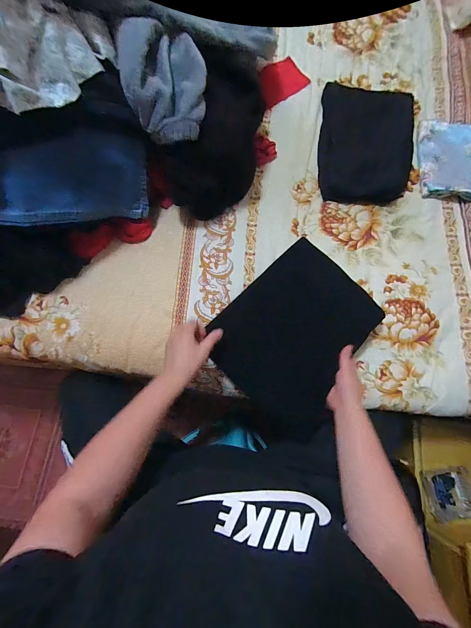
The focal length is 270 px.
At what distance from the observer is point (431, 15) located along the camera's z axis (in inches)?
31.27

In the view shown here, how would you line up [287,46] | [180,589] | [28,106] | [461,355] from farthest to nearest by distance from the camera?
[287,46] → [461,355] → [28,106] → [180,589]

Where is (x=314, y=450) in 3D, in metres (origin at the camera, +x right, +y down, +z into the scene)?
(0.155, 0.268, 0.534)

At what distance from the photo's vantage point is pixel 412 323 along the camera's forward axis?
579mm

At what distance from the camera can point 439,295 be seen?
23.65 inches

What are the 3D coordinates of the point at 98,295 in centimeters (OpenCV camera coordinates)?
(-29.3, -3.9, 58.2)

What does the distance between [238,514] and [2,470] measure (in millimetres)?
1175

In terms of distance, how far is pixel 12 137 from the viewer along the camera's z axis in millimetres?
422

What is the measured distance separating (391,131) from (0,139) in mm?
816

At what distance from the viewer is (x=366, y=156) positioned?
68.5 cm

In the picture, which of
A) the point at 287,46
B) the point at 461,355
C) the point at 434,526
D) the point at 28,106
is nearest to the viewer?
the point at 28,106

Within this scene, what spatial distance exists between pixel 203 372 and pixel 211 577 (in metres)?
0.361

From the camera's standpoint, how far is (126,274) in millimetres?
593

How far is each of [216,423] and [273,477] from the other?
42.3cm

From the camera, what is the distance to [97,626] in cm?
17.6

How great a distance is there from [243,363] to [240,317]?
10.5 centimetres

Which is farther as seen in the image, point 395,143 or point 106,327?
point 395,143

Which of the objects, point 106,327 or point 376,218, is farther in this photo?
point 376,218

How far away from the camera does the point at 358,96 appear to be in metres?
0.707

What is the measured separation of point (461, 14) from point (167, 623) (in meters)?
1.327

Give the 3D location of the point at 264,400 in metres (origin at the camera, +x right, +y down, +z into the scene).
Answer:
(0.064, 0.189, 0.600)

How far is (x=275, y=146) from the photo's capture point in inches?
26.55

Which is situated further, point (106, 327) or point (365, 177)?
point (365, 177)
